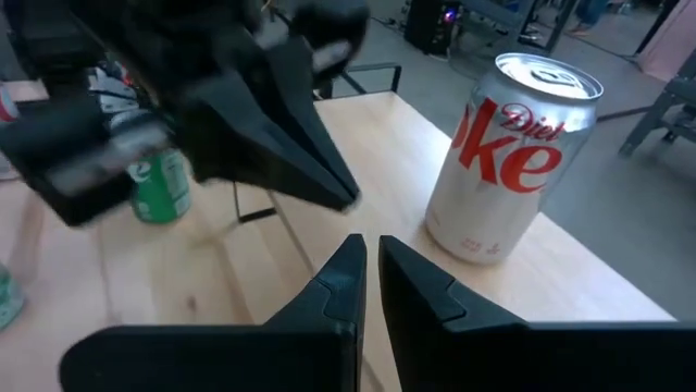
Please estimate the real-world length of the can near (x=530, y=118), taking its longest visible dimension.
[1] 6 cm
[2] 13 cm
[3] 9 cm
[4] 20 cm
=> 2
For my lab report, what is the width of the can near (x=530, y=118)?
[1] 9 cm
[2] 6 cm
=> 2
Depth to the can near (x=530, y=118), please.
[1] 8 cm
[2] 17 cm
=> 2
